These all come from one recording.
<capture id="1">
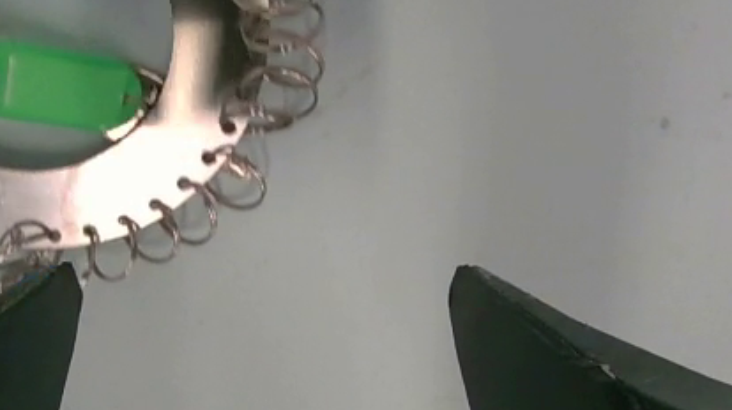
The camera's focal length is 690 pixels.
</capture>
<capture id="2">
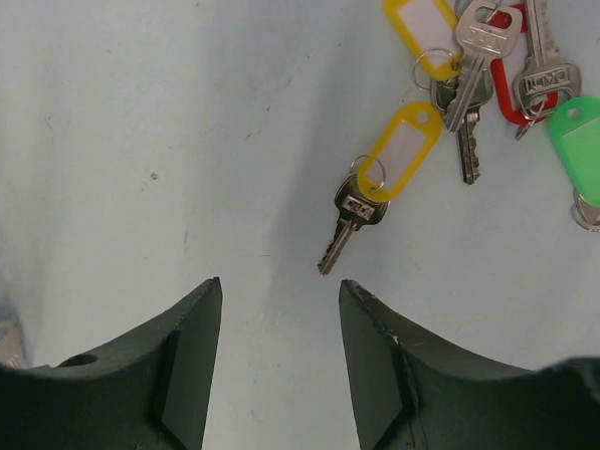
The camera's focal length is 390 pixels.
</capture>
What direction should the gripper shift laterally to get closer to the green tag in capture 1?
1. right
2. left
2. left
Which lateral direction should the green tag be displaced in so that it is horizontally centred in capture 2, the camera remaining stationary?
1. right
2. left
2. left
